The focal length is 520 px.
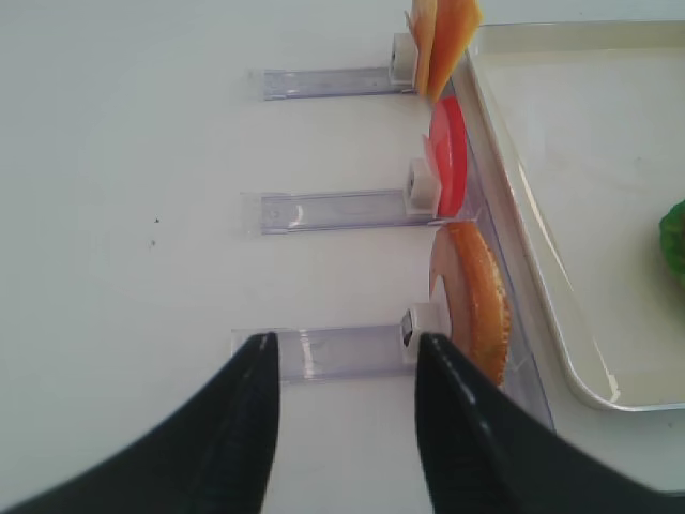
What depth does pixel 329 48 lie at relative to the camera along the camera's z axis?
0.514m

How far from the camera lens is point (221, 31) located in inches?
20.86

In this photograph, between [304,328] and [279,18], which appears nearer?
[304,328]

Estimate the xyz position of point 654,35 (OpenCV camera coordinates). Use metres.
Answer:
(0.297, -0.190, 0.506)

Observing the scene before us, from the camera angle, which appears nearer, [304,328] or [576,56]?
[304,328]

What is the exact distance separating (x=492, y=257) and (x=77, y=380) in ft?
0.832

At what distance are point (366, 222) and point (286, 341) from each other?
0.109 metres

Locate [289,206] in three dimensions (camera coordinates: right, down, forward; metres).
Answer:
(-0.041, -0.022, 0.398)

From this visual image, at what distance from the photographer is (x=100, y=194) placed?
15.88 inches

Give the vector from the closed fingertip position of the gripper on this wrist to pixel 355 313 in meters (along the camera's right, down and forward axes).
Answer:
(0.007, 0.024, 0.224)

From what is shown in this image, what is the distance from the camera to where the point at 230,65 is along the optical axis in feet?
1.635

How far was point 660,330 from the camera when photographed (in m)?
0.342

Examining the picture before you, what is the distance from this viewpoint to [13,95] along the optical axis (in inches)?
18.53

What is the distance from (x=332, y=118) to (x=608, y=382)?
0.950ft

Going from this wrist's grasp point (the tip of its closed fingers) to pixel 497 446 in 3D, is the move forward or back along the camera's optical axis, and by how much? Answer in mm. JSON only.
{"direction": "back", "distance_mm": 48}

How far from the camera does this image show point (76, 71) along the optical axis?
0.492 m

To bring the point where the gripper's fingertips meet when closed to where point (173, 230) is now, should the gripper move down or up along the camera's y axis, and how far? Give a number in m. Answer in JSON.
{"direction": "up", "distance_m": 0.031}

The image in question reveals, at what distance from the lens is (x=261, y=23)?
1.771 ft

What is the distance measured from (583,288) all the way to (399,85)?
236 mm

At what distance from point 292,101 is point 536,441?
427 millimetres

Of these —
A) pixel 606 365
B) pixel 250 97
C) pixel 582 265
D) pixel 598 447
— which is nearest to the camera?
pixel 598 447

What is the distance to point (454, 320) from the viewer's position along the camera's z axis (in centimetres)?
27.1

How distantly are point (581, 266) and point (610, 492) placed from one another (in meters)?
0.337

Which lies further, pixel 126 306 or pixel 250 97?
pixel 250 97

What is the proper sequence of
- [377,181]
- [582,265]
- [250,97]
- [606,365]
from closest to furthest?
[606,365] < [582,265] < [377,181] < [250,97]

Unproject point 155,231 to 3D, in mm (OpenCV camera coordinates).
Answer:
(-137, -2, 383)

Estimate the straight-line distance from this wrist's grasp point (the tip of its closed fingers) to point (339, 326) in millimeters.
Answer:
220
